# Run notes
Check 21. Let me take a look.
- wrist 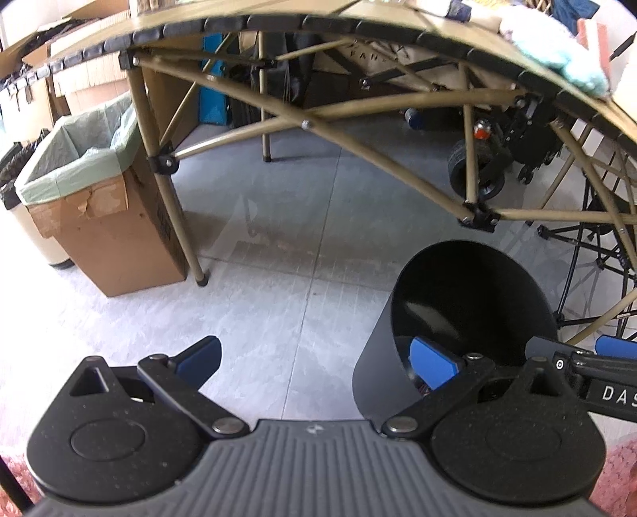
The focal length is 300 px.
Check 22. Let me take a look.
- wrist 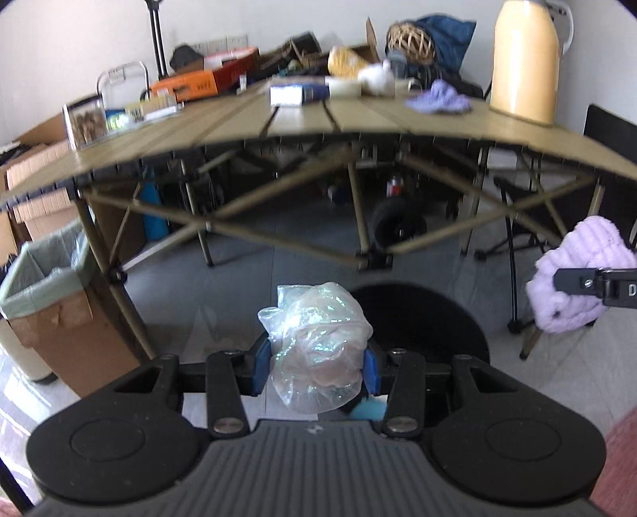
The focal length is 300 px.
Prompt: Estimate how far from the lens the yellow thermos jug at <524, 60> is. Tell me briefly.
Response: Estimated at 13.1 inches.

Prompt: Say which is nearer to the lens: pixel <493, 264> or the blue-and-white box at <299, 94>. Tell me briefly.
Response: The blue-and-white box at <299, 94> is closest.

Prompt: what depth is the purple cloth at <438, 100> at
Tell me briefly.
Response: 14.8 inches, roughly.

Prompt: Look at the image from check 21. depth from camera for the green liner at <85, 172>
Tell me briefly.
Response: 11.6 inches, roughly.

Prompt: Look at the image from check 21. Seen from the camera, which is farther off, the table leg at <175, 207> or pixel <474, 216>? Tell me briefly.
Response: Probably the table leg at <175, 207>.

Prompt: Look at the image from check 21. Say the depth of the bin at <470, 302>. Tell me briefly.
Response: About 15.3 inches from the camera.

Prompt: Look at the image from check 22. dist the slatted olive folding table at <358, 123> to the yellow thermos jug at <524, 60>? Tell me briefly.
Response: It's about 16.9 inches.

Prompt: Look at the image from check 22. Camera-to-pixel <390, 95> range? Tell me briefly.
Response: It's roughly 16.5 inches from the lens.

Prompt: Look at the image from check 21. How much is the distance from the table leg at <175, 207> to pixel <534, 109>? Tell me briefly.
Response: Around 18.0 inches, point to point.

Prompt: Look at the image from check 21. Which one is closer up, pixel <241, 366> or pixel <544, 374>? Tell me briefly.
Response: Pixel <544, 374> is in front.

